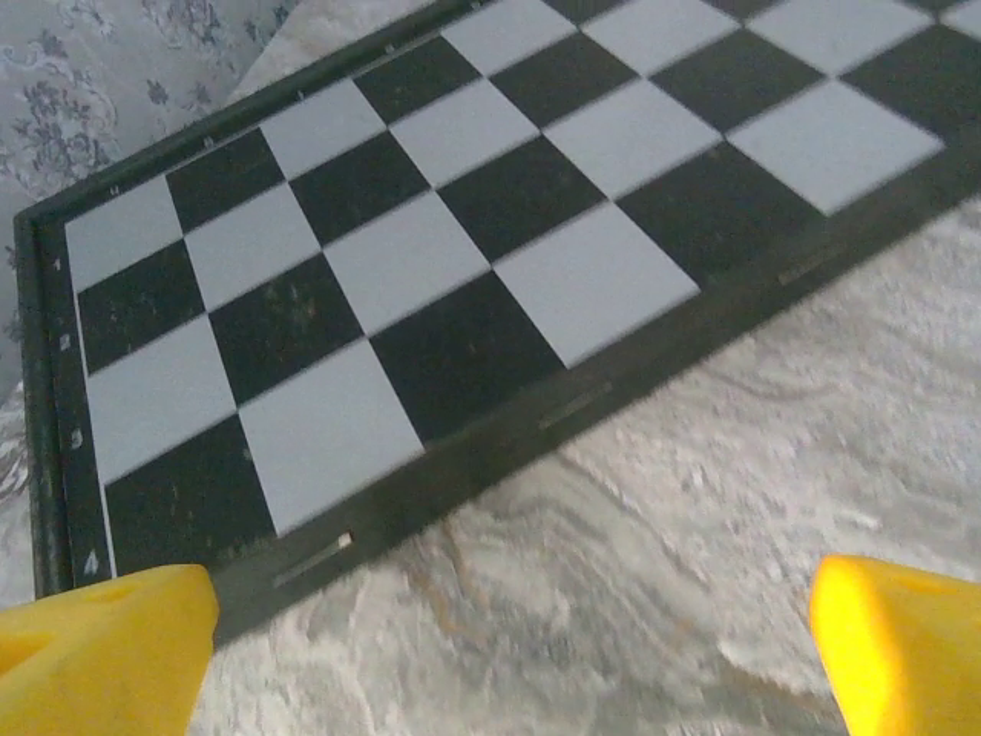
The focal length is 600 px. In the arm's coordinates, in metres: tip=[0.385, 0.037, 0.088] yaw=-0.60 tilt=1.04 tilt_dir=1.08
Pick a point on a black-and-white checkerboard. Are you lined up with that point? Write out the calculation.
Black-and-white checkerboard: pixel (460, 230)
Going straight down, the gripper lands at: (556, 662)
Gap right in the image: about -0.019 m
Gap up in the image: about 0.112 m
Image right, in the arm's axes = (cos(yaw), sin(yaw)) = (cos(-0.60), sin(-0.60)) = (0.825, -0.565)
Image up, in the arm's axes = (-sin(yaw), cos(yaw)) = (0.565, 0.825)
Move = gap right * image right + gap up * image up = -0.019 * (0.825, -0.565) + 0.112 * (0.565, 0.825) = (0.048, 0.103) m
Target = tip + move = (0.385, 0.037) + (0.048, 0.103) = (0.433, 0.140) m
Length of the move = sqrt(0.048^2 + 0.103^2) = 0.114 m
Lined up (within 0.02 m)? 0.114 >= 0.02, so no
